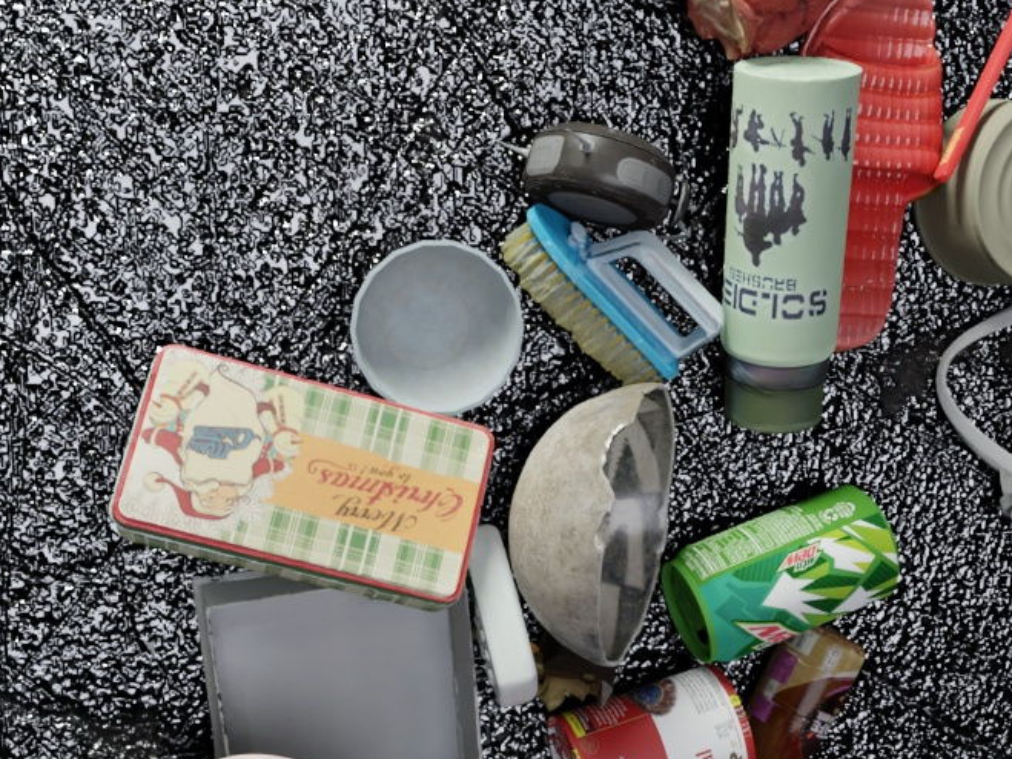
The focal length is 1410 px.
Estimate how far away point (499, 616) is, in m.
0.866
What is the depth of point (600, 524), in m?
0.837
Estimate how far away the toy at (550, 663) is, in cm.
92.7
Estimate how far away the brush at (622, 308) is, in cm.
87.6
